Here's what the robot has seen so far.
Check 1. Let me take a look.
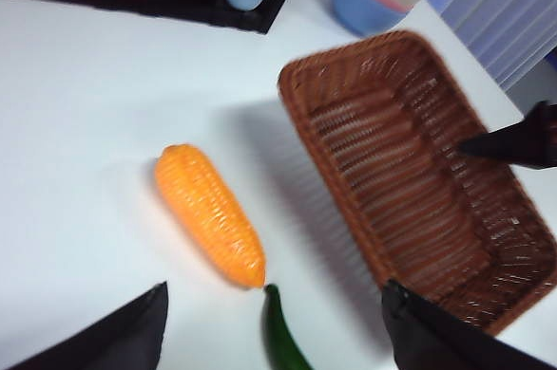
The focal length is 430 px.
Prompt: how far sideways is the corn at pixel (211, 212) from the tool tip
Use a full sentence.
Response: The side-to-side move that centers the gripper on the corn at pixel (211, 212) is 0.050 m left.

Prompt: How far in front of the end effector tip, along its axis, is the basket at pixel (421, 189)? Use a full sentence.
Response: Counting only the direction the gripper points, the basket at pixel (421, 189) is ahead of the jaw tips by 0.331 m.

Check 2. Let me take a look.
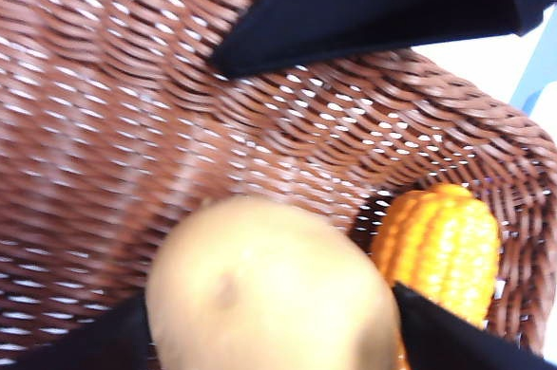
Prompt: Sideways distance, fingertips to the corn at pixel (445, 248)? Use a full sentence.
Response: Lining my fingers up with the corn at pixel (445, 248) takes a sideways move of 0.073 m right.

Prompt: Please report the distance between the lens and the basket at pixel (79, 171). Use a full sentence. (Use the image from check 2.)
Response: Measured from the camera, the basket at pixel (79, 171) is 0.164 m away.

